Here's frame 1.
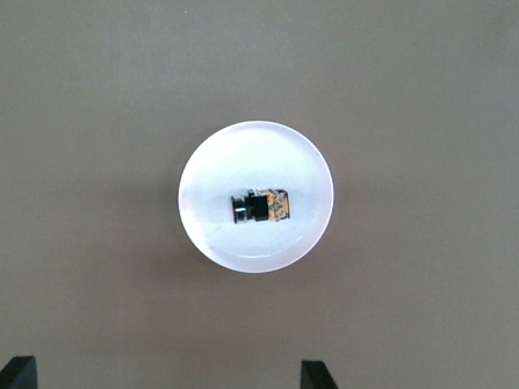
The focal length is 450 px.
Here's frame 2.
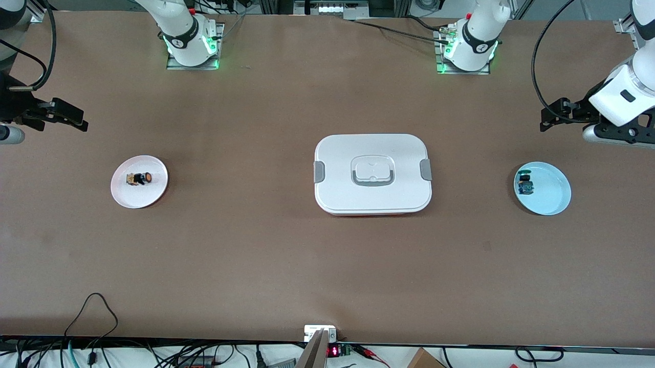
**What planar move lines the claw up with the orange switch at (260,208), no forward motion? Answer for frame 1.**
Right 8.3 centimeters, up 1.6 centimeters

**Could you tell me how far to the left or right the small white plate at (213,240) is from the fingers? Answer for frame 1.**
Right 2.8 centimeters

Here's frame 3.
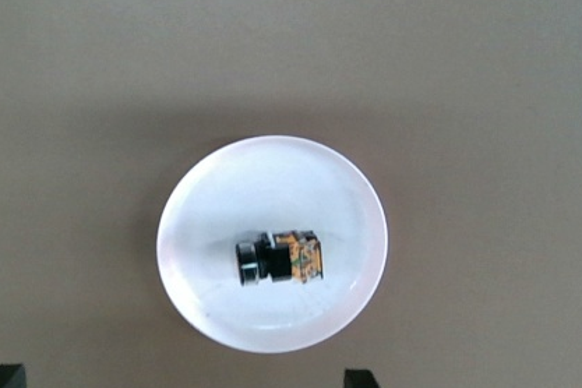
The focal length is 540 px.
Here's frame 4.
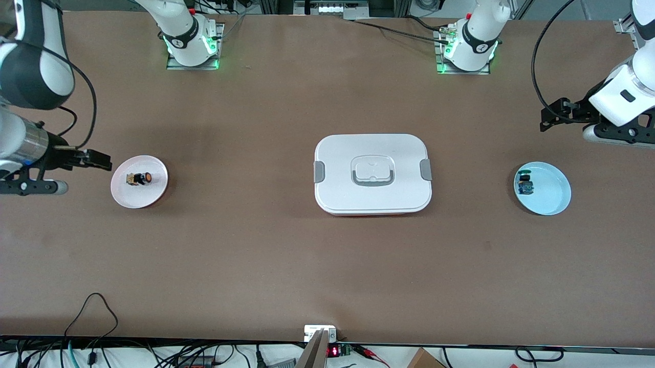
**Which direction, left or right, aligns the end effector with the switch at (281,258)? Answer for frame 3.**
Right

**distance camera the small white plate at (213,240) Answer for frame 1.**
56.6 centimeters

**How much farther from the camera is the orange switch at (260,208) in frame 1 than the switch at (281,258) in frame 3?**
10.6 centimeters

